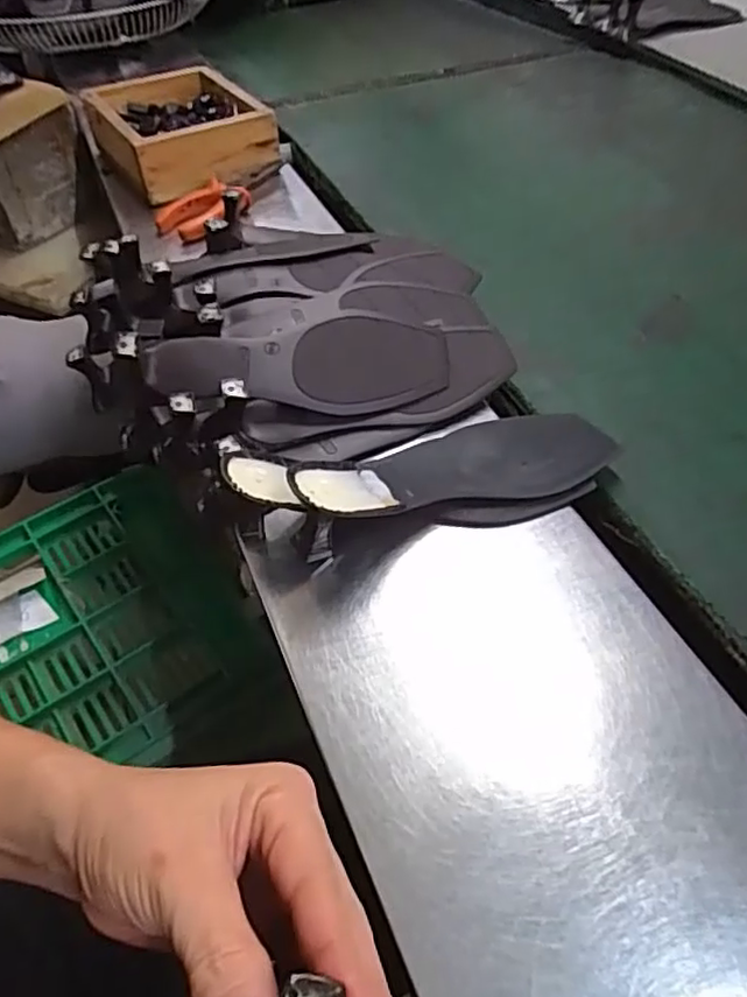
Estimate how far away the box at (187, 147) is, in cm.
76.8
